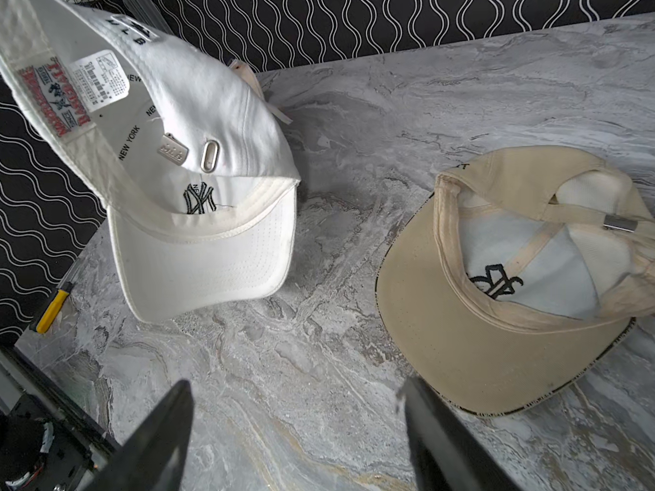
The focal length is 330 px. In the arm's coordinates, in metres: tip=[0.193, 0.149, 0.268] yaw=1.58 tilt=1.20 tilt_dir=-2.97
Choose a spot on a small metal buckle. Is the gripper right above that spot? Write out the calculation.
Small metal buckle: at (613, 223)
Where the gripper would land: (420, 472)
Offset right in the picture ≈ 0.208 m
Offset up in the picture ≈ 0.161 m
Picture right, in the arm's axes = (cos(yaw), sin(yaw)) = (cos(1.58), sin(1.58)) = (-0.009, 1.000)
Picture up, in the arm's axes = (-sin(yaw), cos(yaw)) = (-1.000, -0.009)
Move = offset right · picture right + offset up · picture up = 0.208 · (-0.009, 1.000) + 0.161 · (-1.000, -0.009) = (-0.163, 0.207) m
New position = tip + move = (0.193, 0.149) + (-0.163, 0.207) = (0.030, 0.356) m
Length of the move = √((-0.163)² + 0.207²) = 0.263 m
Lined up (within 0.02 m)? 0.263 ≥ 0.02, so no
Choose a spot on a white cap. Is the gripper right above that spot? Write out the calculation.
White cap: at (168, 135)
Where the gripper would land: (420, 472)
Offset right in the picture ≈ -0.124 m
Offset up in the picture ≈ 0.191 m
Picture right, in the arm's axes = (cos(yaw), sin(yaw)) = (cos(1.58), sin(1.58)) = (-0.009, 1.000)
Picture up, in the arm's axes = (-sin(yaw), cos(yaw)) = (-1.000, -0.009)
Move = offset right · picture right + offset up · picture up = -0.124 · (-0.009, 1.000) + 0.191 · (-1.000, -0.009) = (-0.190, -0.126) m
New position = tip + move = (0.193, 0.149) + (-0.190, -0.126) = (0.003, 0.023) m
Length of the move = √((-0.190)² + (-0.126)²) = 0.228 m
Lined up (within 0.02 m)? 0.228 ≥ 0.02, so no
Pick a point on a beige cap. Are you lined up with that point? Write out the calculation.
Beige cap: at (525, 267)
Where the gripper would land: (420, 472)
Offset right in the picture ≈ 0.140 m
Offset up in the picture ≈ 0.155 m
Picture right, in the arm's axes = (cos(yaw), sin(yaw)) = (cos(1.58), sin(1.58)) = (-0.009, 1.000)
Picture up, in the arm's axes = (-sin(yaw), cos(yaw)) = (-1.000, -0.009)
Move = offset right · picture right + offset up · picture up = 0.140 · (-0.009, 1.000) + 0.155 · (-1.000, -0.009) = (-0.156, 0.139) m
New position = tip + move = (0.193, 0.149) + (-0.156, 0.139) = (0.037, 0.288) m
Length of the move = √((-0.156)² + 0.139²) = 0.209 m
Lined up (within 0.02 m)? 0.209 ≥ 0.02, so no
